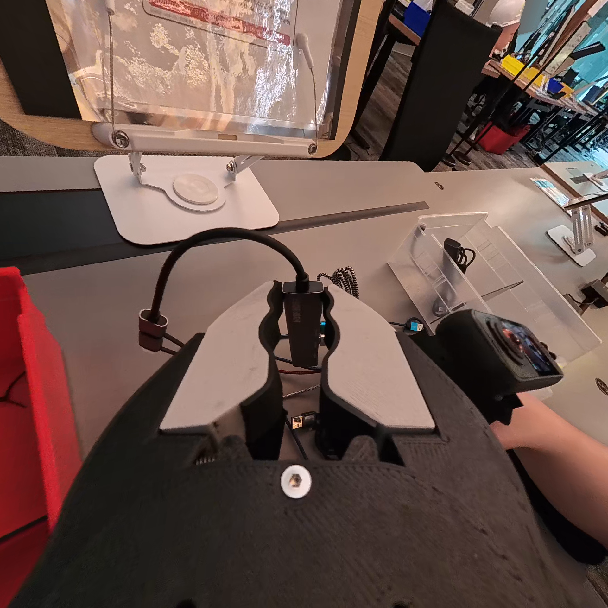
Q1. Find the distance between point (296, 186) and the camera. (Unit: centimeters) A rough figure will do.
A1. Estimated at 49 centimeters.

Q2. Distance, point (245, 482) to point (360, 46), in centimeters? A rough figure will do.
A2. Close to 40 centimeters.

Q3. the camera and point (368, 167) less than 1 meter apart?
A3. yes

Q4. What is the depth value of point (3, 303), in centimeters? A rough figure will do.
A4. 17 centimeters, roughly.

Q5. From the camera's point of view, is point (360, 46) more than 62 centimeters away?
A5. no

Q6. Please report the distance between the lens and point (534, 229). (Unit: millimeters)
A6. It's roughly 914 millimeters from the lens.

